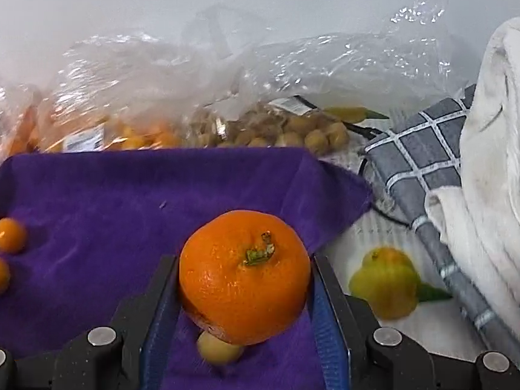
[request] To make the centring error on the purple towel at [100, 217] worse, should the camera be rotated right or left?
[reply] Right.
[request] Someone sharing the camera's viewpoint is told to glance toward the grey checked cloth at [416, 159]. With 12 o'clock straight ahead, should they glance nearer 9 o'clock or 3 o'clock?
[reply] 3 o'clock.
